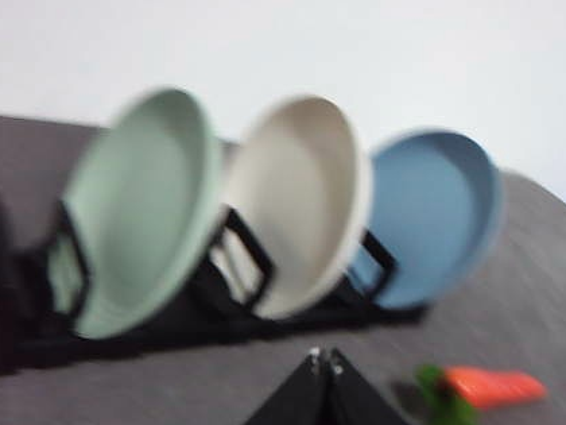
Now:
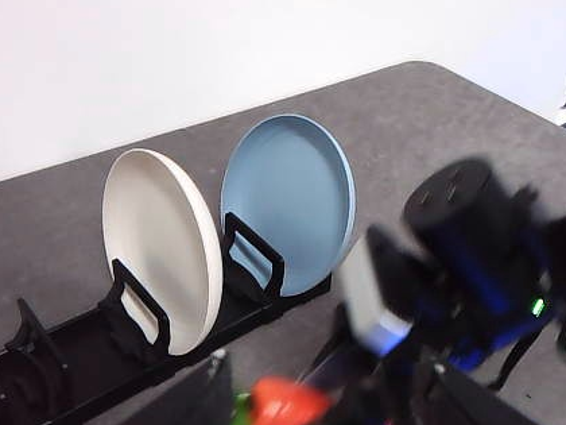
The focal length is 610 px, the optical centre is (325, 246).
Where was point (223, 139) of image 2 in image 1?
hidden
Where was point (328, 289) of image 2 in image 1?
[417, 321]
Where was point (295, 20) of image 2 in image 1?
[428, 85]
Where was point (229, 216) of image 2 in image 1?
hidden
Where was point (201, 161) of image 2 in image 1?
hidden
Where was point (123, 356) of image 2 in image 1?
[199, 306]
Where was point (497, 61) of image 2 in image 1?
out of view
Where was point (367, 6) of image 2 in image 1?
[493, 99]
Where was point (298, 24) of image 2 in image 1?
[429, 90]
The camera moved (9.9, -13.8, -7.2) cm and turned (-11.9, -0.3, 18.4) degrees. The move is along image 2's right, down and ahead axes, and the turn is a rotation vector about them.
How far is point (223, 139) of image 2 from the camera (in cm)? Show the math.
In image 1: hidden, so can't triangulate
Estimated depth ~ 96.1 cm
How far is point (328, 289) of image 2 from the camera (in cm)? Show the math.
In image 1: (417, 321)
Lens distortion: small
With the camera's turn undone = (417, 321) rotated by (11.9, 0.3, -18.4) degrees = (419, 162)
Disparity in y = 162 - 289 = -127 px
Pixels from centre = 162 - 246 = -84 px
Depth = (focal length * move down - pixels from centre * move ahead) / disparity = (610 * (-13.8) - (-84) * (-7.2)) / (-127) = (-8418 - 604.8) / (-127) = -9022.8 / (-127) = 71.0 cm
